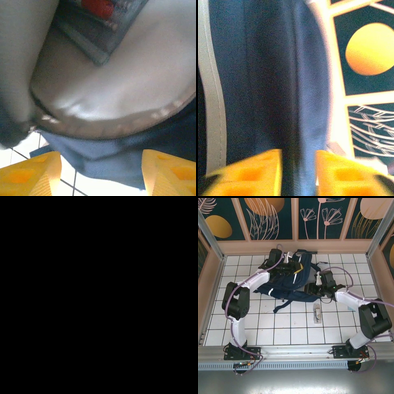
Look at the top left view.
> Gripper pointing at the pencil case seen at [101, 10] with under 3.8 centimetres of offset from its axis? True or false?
false
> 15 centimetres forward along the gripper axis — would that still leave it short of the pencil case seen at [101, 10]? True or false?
false
